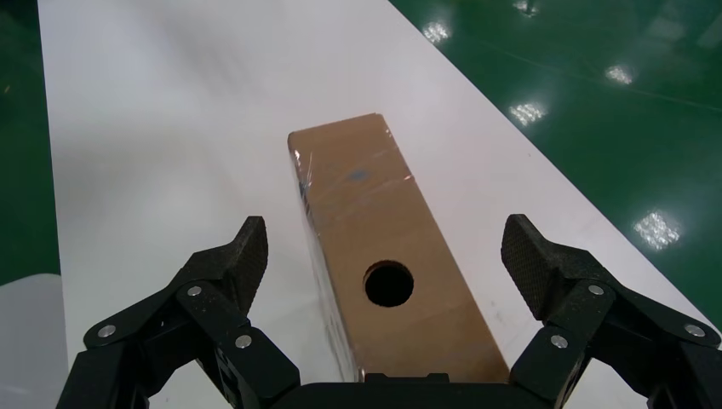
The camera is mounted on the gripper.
Say which is nearer to the lens: the spot at (607, 284) or the box at (375, 196).
Answer: The spot at (607, 284).
which is deeper the spot at (399, 371) or the spot at (147, 271)
Answer: The spot at (147, 271).
20 inches — is the spot at (71, 22) closer than that to the camera? Answer yes or no.
Answer: No.
how much behind the spot at (78, 326) is the spot at (512, 168)
Report lengths in inches.
Answer: 3.3 inches.
